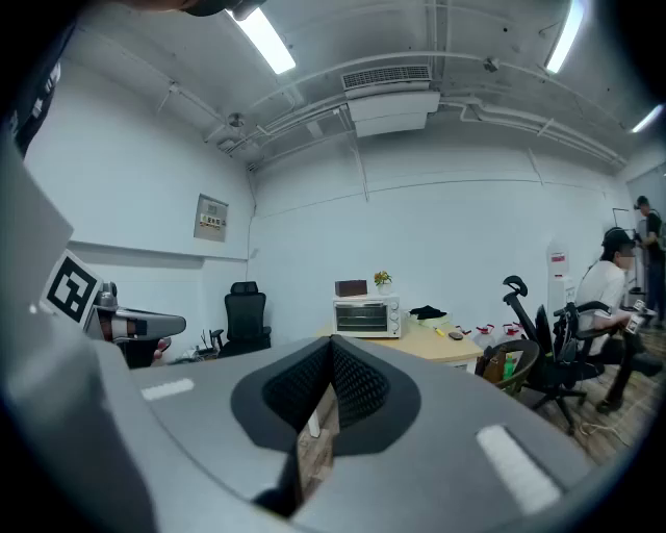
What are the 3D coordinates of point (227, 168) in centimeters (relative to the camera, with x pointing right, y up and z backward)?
(-156.9, 140.4, -189.6)

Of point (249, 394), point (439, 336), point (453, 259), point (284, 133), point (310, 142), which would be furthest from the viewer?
point (310, 142)

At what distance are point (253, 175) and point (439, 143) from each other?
291.6cm

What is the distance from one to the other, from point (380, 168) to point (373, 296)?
5.458 feet

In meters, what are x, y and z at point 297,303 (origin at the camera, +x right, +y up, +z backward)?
(-0.465, -0.551, -2.018)

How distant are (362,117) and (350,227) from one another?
131.5 centimetres

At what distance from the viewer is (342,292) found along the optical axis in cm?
103.3

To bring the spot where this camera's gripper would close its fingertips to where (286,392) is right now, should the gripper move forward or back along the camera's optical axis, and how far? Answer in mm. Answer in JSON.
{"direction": "back", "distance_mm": 47}

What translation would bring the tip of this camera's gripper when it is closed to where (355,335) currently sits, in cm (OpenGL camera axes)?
(15.4, -41.6, -83.3)

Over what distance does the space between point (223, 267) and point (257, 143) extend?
6.164 ft

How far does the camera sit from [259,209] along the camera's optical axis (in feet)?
7.83

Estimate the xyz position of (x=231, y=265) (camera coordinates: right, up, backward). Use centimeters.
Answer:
(-142.2, -5.9, -200.5)

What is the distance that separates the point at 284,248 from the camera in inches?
84.85

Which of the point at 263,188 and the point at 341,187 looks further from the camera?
the point at 263,188

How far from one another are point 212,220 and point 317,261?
1.51 meters

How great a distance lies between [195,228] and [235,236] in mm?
604

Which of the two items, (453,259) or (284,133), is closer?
(453,259)

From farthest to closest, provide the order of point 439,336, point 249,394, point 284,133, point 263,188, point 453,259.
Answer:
point 263,188 → point 284,133 → point 453,259 → point 439,336 → point 249,394

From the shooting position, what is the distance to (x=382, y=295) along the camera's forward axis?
37.73 inches

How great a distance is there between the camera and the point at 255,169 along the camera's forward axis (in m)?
2.35

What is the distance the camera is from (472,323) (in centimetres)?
129.9

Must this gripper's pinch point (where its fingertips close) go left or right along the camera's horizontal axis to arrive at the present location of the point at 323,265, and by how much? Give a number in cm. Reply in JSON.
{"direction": "left", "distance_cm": 10.6}

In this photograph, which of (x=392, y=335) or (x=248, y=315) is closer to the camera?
(x=392, y=335)

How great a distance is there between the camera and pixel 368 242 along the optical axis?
1763 mm

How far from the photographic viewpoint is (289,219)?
2167 millimetres

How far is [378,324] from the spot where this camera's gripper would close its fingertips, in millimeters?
926

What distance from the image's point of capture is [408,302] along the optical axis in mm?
1563
